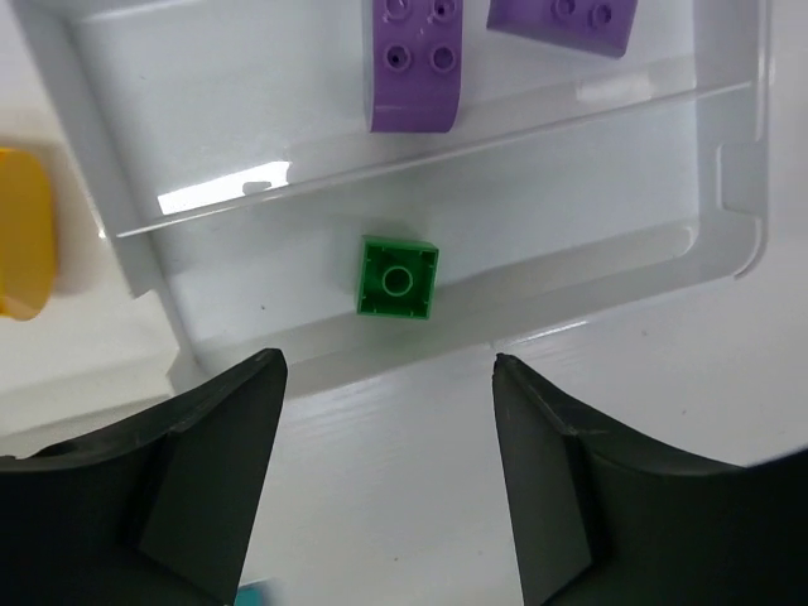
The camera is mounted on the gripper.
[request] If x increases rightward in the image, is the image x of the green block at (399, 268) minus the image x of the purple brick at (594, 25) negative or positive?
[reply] negative
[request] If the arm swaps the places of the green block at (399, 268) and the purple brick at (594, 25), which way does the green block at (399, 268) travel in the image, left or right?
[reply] right
